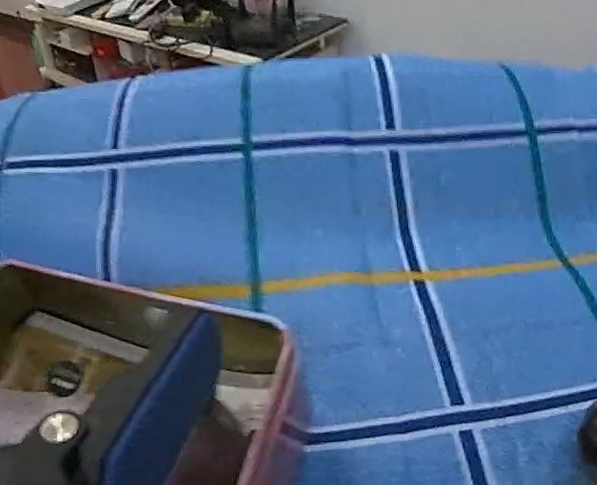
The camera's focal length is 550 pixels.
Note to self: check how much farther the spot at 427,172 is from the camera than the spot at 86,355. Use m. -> ~0.041 metres
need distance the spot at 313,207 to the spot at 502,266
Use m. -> ~0.101 metres
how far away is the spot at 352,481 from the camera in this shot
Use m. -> ~0.189 metres
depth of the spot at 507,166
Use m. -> ~0.276 metres
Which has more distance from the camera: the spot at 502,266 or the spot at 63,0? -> the spot at 63,0
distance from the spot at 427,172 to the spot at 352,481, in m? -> ~0.164 metres
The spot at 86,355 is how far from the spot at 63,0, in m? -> ~2.144 metres
